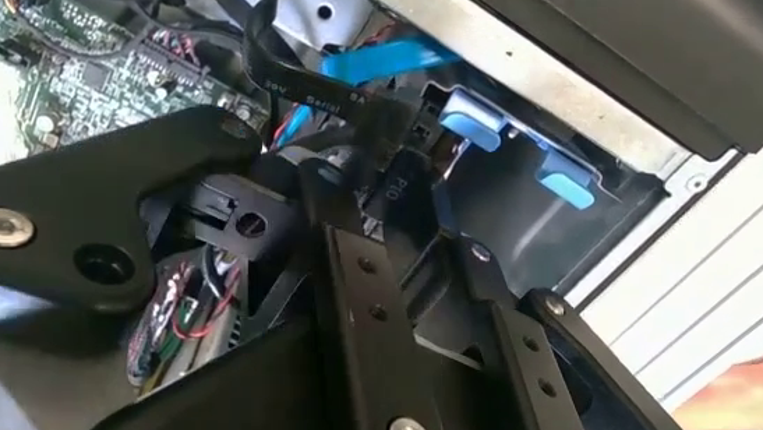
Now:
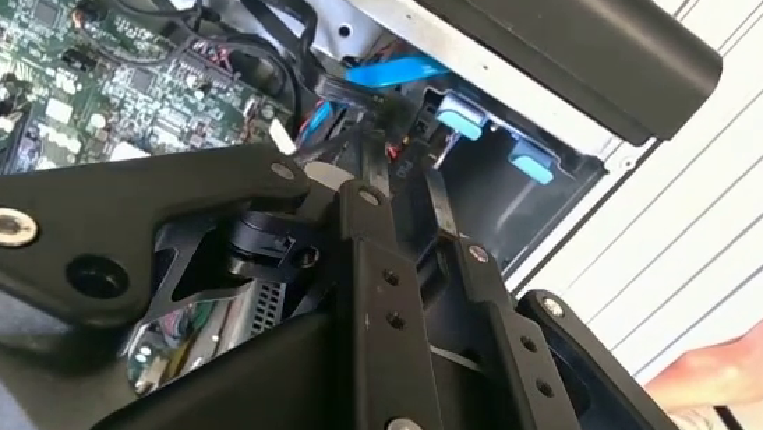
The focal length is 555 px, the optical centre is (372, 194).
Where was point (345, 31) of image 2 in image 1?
[325, 12]
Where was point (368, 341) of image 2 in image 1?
on the gripper
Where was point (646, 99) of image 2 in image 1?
[727, 98]
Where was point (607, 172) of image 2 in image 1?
[668, 195]
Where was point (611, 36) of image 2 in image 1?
[684, 10]
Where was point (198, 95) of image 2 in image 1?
[161, 93]
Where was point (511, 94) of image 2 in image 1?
[543, 90]
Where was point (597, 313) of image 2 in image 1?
[617, 337]
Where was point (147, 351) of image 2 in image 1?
hidden
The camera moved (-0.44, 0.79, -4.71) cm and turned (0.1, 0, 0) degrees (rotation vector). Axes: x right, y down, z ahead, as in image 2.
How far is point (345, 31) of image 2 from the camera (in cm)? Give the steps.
In image 1: (325, 12)
Lens distortion: small
Corrected for the turn = (325, 12) rotated by (-0.1, 0, 0) degrees = (325, 13)
Parallax in x = 325 - 345 = -20 px
Pixels from centre = 325 - 372 = -47 px
Depth = (focal length * move right - pixels from centre * move ahead) / parallax = (555 * (-0.44) - (-47) * (-4.71)) / (-20) = (-244.2 - 221.37) / (-20) = -465.57 / (-20) = 23.3 cm
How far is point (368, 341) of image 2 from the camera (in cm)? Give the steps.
In image 1: it moves with the camera, so can't triangulate
Depth: about 7.8 cm
